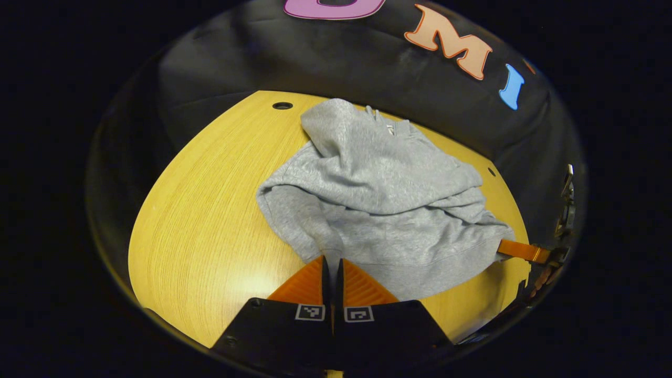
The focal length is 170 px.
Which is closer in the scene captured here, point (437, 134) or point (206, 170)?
point (206, 170)

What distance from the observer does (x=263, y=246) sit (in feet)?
0.529

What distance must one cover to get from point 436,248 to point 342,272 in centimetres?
15.4

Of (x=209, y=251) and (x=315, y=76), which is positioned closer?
(x=209, y=251)

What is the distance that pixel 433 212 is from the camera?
0.226m

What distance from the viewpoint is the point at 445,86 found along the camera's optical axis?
0.336 meters

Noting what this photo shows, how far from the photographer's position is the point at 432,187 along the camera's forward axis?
0.234 meters

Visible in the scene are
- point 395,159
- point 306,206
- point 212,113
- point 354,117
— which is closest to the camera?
point 306,206

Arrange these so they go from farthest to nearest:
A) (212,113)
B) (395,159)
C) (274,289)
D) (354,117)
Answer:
(212,113) > (395,159) > (354,117) > (274,289)

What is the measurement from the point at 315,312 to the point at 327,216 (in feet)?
0.441

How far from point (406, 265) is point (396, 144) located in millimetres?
217

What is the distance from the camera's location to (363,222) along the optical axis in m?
0.195

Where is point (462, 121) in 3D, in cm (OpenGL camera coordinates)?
(44.7, 28.0, -41.8)

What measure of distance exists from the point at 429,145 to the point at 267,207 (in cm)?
38.2

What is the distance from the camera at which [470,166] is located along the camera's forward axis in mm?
310

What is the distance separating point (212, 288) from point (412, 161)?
0.371 metres

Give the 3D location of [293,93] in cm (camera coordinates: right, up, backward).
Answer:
(-13.2, 34.7, -42.8)

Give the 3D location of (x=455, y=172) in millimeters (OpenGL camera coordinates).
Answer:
(248, 45, -282)

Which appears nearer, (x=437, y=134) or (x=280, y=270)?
(x=280, y=270)

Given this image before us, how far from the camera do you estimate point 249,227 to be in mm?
171

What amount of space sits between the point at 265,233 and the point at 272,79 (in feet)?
1.628

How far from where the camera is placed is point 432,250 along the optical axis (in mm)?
187

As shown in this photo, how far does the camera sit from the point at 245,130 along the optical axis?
27.5cm
